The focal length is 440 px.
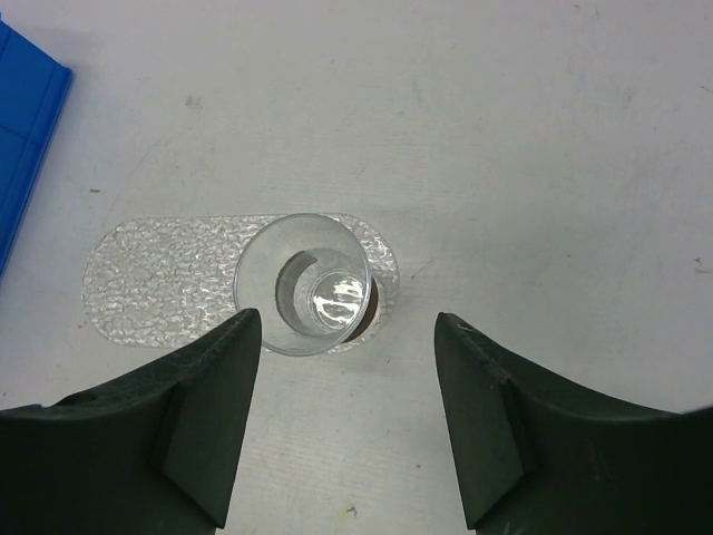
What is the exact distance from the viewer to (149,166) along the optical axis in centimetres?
41.8

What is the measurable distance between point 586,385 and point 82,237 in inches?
17.93

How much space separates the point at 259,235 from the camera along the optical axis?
259mm

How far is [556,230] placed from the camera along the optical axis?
13.19 inches

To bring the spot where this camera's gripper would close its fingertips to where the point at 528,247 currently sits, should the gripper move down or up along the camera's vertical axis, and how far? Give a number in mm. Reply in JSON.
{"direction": "up", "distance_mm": 33}

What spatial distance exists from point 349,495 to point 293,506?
0.046 metres

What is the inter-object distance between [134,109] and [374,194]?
0.263 meters

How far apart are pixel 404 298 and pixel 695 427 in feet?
1.010

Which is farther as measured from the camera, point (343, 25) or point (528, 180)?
point (343, 25)

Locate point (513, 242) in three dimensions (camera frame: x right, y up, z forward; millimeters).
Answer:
(123, 18, 340)

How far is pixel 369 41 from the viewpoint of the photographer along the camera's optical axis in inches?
15.57

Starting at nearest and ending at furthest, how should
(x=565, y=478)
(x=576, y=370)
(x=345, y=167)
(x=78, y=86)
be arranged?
(x=565, y=478) → (x=576, y=370) → (x=345, y=167) → (x=78, y=86)

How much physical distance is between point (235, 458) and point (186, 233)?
311 millimetres

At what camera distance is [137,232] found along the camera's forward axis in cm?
40.7

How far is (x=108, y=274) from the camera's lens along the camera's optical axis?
406 mm

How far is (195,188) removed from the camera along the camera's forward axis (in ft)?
1.324

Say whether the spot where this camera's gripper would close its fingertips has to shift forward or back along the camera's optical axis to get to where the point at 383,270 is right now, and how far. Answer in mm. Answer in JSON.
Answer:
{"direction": "forward", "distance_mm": 207}

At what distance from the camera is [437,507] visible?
0.317m

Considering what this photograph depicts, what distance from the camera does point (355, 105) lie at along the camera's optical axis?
0.387m

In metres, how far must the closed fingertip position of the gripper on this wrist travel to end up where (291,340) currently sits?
0.131

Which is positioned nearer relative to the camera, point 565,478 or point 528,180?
point 565,478

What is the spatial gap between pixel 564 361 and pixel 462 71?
0.818ft

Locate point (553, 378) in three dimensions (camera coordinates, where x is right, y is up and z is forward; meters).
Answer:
(0.040, -0.023, 0.088)

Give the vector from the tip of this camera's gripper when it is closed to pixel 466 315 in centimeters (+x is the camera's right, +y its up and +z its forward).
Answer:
(8.9, -2.0, 18.8)

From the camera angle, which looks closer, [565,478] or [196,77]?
[565,478]

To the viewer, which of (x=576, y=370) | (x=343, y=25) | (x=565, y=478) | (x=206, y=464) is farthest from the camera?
(x=343, y=25)

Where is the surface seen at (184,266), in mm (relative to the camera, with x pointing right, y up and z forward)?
(-152, -1, 391)
